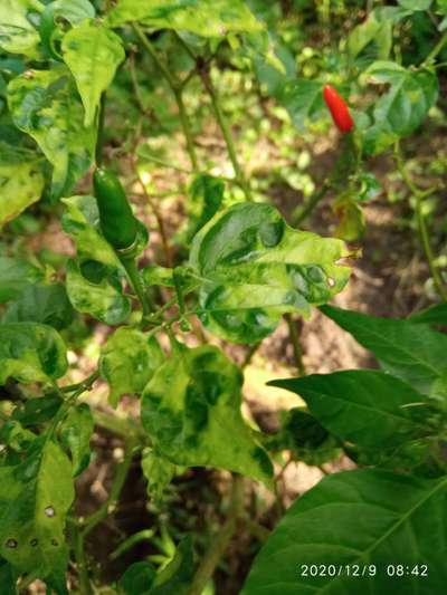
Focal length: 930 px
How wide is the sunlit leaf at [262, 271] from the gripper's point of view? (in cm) Probably around 4.5 centimeters.
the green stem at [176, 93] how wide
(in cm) The green stem at [176, 93]: about 0.5 centimeters.
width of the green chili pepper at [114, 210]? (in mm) Around 11 millimeters, I'd say.
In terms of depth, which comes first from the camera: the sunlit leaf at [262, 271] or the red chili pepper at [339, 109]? The sunlit leaf is the nearer one.
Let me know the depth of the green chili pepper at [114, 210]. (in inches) Estimated at 12.3 inches.
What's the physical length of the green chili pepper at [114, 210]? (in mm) It's 28 millimeters long.
